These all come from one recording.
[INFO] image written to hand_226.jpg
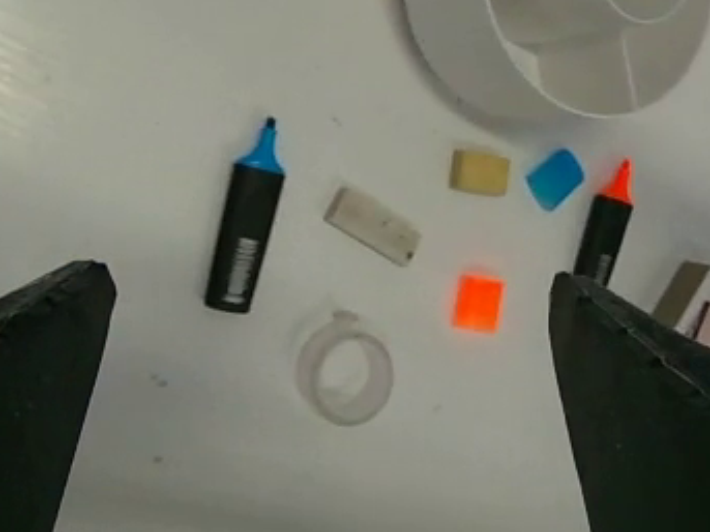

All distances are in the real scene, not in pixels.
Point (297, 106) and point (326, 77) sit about 0.9in from each other.
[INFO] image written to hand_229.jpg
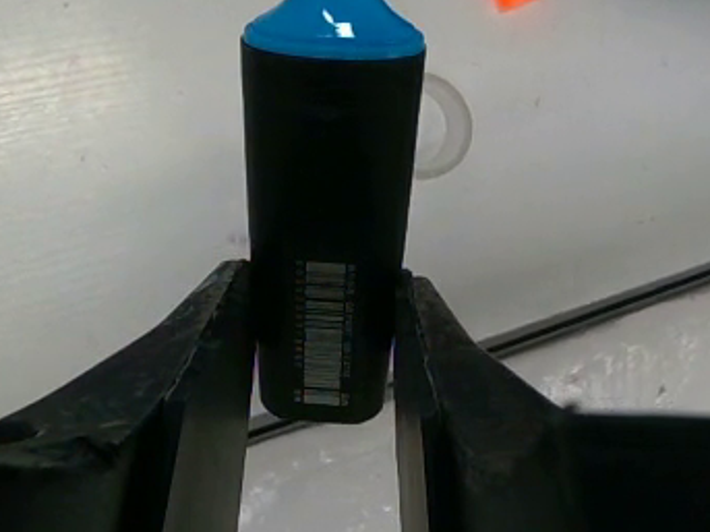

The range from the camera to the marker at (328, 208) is 5.0in.
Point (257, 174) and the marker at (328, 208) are 0.5in apart.
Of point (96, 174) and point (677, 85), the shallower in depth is point (96, 174).
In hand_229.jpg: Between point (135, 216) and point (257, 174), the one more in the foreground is point (257, 174).
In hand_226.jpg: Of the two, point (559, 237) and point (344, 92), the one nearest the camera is point (344, 92).
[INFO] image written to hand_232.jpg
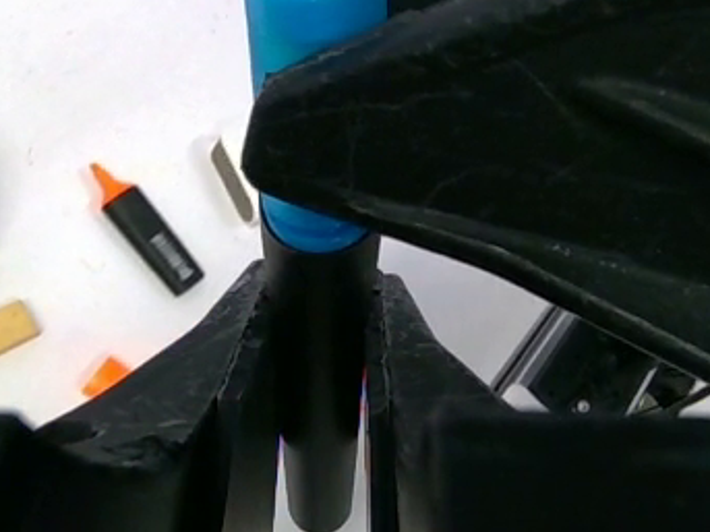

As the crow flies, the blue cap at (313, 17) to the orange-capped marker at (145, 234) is 17.4in.
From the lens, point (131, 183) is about 20.9in away.
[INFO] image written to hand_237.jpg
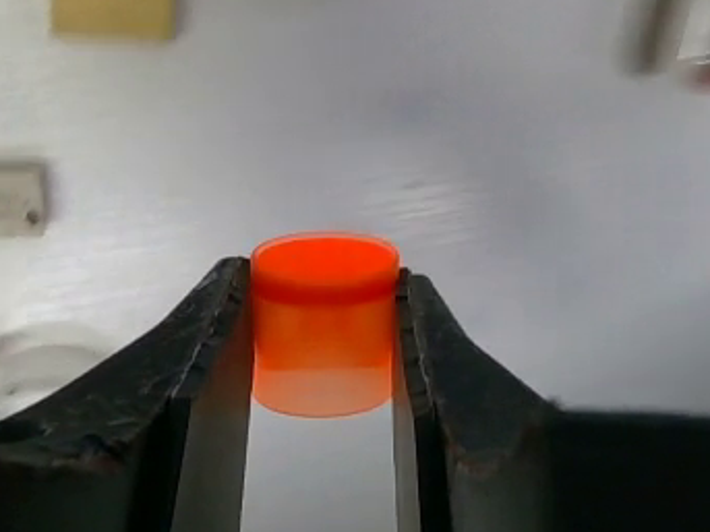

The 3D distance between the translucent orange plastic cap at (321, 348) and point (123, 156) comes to 5.3in.
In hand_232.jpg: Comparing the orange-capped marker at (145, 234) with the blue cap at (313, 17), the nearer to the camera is the blue cap.
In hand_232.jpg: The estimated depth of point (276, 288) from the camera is 4.5in.
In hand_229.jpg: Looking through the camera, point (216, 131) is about 14.4in away.
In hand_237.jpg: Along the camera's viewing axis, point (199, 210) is 10.2in out.
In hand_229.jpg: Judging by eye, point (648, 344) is 17.3in from the camera.
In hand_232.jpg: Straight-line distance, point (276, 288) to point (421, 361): 1.0in.
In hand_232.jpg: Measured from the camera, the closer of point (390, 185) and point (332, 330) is point (390, 185).
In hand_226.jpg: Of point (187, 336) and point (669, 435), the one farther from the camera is point (187, 336).
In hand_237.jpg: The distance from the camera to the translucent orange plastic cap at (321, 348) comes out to 5.4in.
